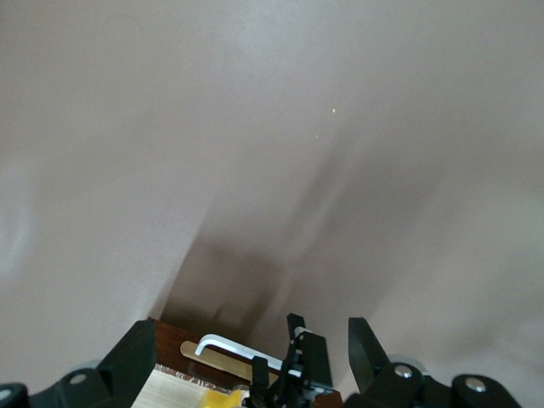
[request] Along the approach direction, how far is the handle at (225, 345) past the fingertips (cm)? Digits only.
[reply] 26.5
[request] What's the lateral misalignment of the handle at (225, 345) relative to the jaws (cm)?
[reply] left 5.3
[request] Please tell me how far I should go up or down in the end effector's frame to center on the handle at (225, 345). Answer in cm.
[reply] down 16.2
